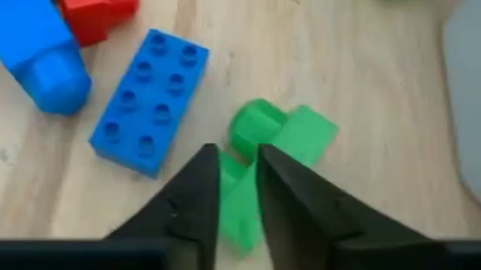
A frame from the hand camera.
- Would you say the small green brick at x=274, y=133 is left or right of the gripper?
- Pretty sure it's right.
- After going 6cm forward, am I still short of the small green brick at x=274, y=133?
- No.
